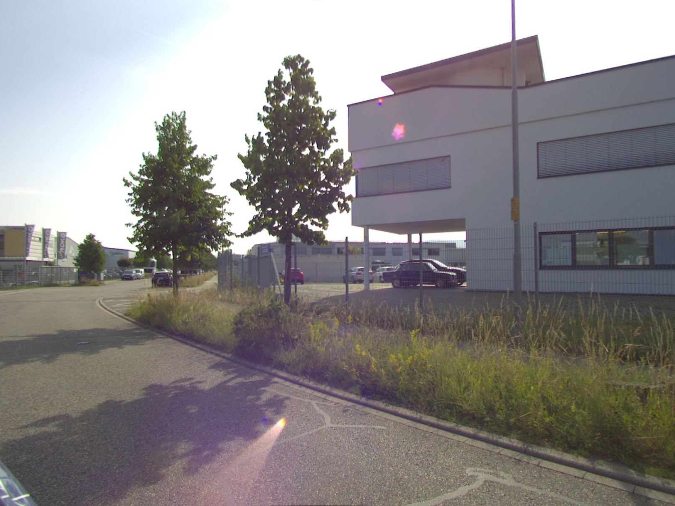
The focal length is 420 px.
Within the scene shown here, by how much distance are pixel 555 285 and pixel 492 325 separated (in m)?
11.3

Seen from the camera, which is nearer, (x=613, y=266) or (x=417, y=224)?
(x=613, y=266)

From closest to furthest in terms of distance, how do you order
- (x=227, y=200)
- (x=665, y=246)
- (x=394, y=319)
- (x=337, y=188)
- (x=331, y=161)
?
(x=337, y=188) < (x=331, y=161) < (x=394, y=319) < (x=227, y=200) < (x=665, y=246)

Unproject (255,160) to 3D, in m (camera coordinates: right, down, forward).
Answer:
(-1.38, -1.51, 7.01)

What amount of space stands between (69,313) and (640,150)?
22.4 meters

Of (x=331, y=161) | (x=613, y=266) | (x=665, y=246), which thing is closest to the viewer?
(x=331, y=161)

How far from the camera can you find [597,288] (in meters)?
17.6

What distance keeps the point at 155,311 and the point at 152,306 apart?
15 cm

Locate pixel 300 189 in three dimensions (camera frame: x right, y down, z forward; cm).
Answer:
(-70, -114, 775)

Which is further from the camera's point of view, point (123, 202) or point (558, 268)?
point (558, 268)

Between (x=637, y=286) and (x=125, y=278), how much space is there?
66.9m

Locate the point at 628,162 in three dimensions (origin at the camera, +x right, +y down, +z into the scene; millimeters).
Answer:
(11582, -3490, 17280)

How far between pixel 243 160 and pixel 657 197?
650 inches

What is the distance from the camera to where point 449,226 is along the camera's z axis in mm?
23511

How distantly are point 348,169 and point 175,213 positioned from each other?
4.75 meters

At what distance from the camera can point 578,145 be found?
59.5 feet

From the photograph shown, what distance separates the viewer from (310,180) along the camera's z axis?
7.53 meters

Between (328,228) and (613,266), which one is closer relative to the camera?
(328,228)

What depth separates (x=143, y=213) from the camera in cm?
1158

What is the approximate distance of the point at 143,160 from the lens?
39.5 ft

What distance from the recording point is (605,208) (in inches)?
689

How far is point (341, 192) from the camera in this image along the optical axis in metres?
7.83

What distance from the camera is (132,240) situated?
11.5m
